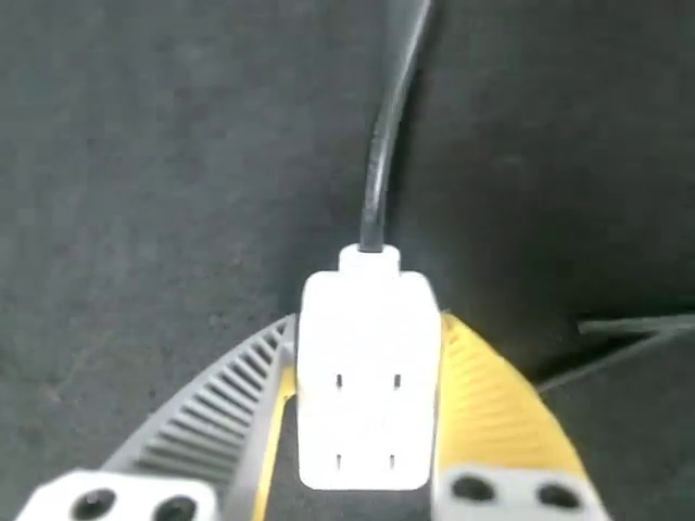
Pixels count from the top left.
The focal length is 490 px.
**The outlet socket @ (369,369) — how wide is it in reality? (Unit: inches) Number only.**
1.1

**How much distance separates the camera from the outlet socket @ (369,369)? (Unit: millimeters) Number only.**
93

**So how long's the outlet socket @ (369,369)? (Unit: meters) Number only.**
0.050

